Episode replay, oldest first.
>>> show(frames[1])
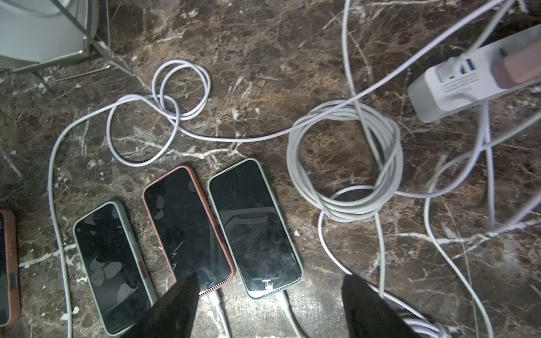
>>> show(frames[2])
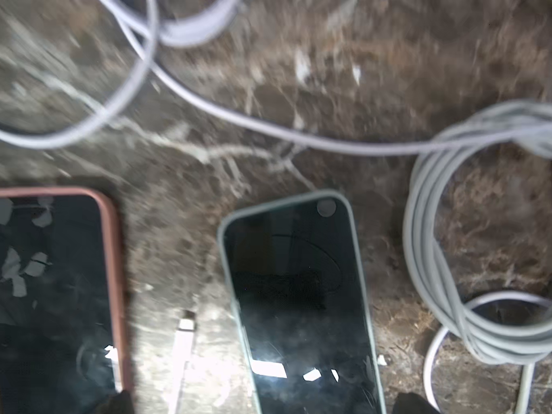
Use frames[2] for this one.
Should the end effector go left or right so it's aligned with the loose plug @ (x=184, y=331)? left
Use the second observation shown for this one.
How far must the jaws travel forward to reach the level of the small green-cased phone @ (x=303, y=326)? ~2.2 in
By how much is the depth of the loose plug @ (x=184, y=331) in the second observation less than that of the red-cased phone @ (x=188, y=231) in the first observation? 3.3 in
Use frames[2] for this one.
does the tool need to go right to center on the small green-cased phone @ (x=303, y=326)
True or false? true
